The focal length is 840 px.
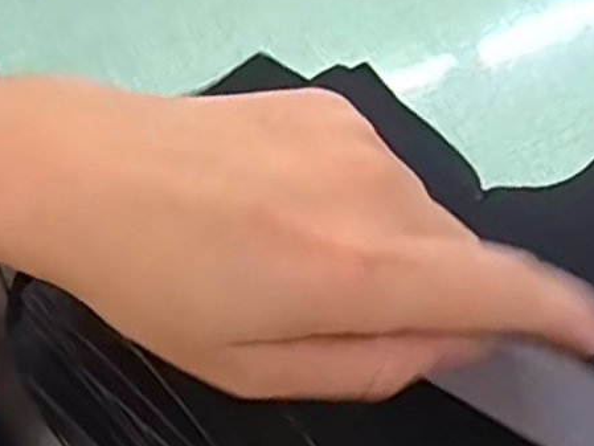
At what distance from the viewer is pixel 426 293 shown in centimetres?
18.1

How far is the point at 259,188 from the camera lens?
0.184 metres

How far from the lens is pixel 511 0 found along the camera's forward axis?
0.535 meters

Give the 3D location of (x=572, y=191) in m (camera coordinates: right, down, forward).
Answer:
(0.094, -0.012, 0.294)

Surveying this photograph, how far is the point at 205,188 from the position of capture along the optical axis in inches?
7.32

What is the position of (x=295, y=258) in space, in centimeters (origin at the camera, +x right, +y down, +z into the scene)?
(-0.1, 0.7, 17.6)

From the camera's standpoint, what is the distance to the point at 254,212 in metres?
0.181

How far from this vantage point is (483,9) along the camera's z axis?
53.3 centimetres

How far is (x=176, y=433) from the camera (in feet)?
0.919

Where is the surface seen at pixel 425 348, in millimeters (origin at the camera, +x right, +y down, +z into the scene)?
(29, 28, 194)

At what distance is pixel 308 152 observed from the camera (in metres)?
0.189

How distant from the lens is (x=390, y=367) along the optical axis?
0.642ft
